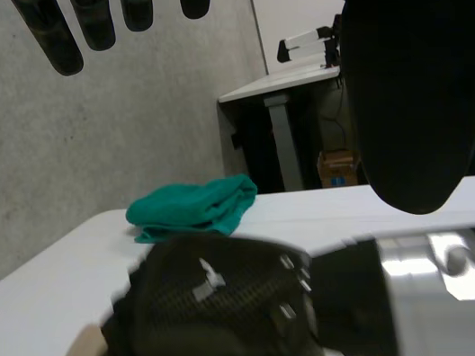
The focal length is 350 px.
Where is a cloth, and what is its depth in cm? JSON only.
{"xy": [175, 209], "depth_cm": 60.8}
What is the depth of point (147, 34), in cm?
127.0
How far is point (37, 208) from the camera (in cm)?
77.2
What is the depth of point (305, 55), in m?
1.91
